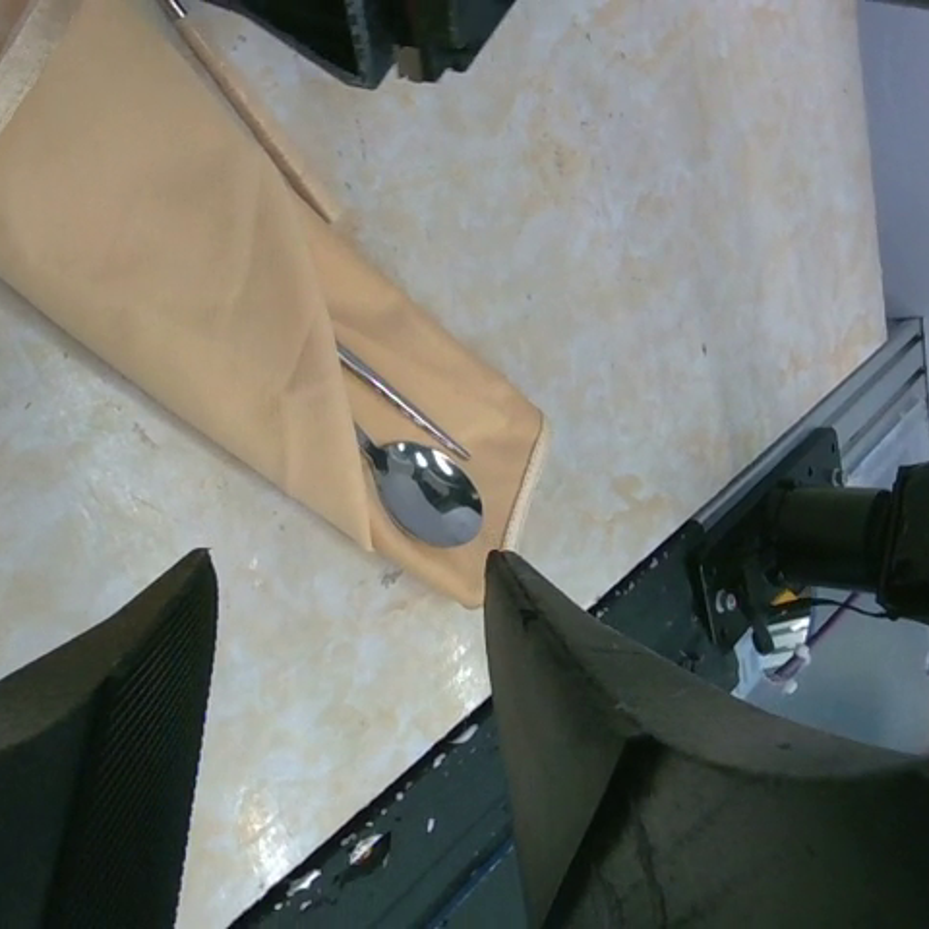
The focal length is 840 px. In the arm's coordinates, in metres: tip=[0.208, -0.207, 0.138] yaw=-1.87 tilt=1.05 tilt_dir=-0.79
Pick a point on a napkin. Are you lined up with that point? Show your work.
Napkin: at (95, 179)
Spot straight below the gripper: (81, 530)
Offset right in the picture: about -0.010 m
Offset up in the picture: about 0.093 m
Picture right, in the arm's axes = (cos(yaw), sin(yaw)) = (cos(-1.87), sin(-1.87)) = (-0.295, -0.956)
Picture up, in the arm's axes = (-sin(yaw), cos(yaw)) = (0.956, -0.295)
Move = offset right * picture right + offset up * picture up = -0.010 * (-0.295, -0.956) + 0.093 * (0.956, -0.295) = (0.092, -0.018) m
Goal = tip + move = (0.208, -0.207) + (0.092, -0.018) = (0.300, -0.225) m
Distance to move = sqrt(0.092^2 + (-0.018)^2) = 0.094 m
Lined up (within 0.02 m)? 0.094 >= 0.02, so no
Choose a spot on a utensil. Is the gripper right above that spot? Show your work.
Utensil: at (426, 488)
Spot straight below the gripper: (81, 530)
Offset right in the picture: about 0.119 m
Offset up in the picture: about 0.012 m
Picture right, in the arm's axes = (cos(yaw), sin(yaw)) = (cos(-1.87), sin(-1.87)) = (-0.295, -0.956)
Picture up, in the arm's axes = (-sin(yaw), cos(yaw)) = (0.956, -0.295)
Move = offset right * picture right + offset up * picture up = 0.119 * (-0.295, -0.956) + 0.012 * (0.956, -0.295) = (-0.024, -0.117) m
Goal = tip + move = (0.208, -0.207) + (-0.024, -0.117) = (0.184, -0.324) m
Distance to move = sqrt((-0.024)^2 + (-0.117)^2) = 0.119 m
Lined up (within 0.02 m)? 0.119 >= 0.02, so no
